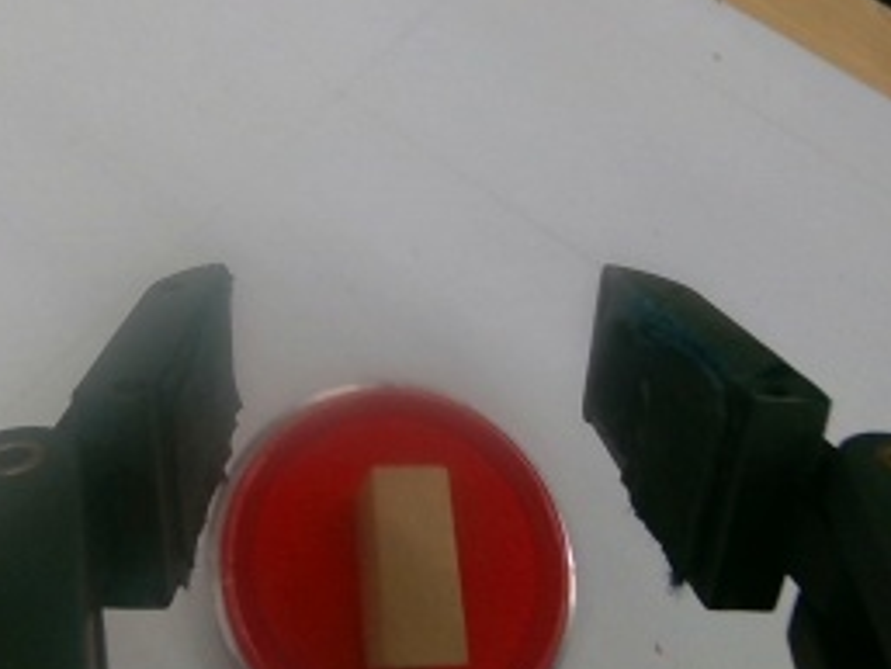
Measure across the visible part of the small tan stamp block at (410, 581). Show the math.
Physical span ≈ 3.5 cm
Edge pixels: (403, 467), (417, 668)
Span in the image = √((417 - 403)² + (668 - 467)²) = 201 px
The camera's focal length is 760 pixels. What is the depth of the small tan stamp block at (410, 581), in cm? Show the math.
Depth = focal length · physical span / span in the image = 760 · 3.5 / 201 = 13.2 cm
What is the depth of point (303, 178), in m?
0.219
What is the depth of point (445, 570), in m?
0.135
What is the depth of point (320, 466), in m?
0.166
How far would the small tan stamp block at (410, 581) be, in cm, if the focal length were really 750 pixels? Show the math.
Depth = focal length · physical span / span in the image = 750 · 3.5 / 201 = 13.1 cm
